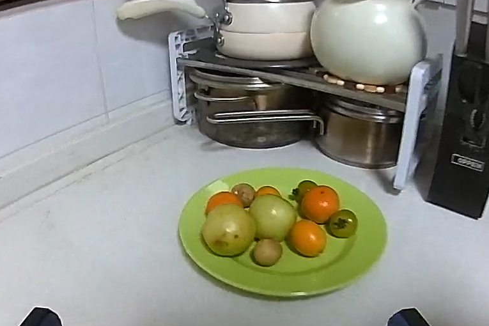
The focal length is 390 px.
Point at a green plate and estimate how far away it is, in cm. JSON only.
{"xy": [298, 274], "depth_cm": 35.8}
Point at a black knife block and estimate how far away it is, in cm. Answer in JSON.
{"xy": [482, 95], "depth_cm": 35.2}
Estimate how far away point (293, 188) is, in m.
0.484
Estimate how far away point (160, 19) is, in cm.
59.8
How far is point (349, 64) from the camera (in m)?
0.438
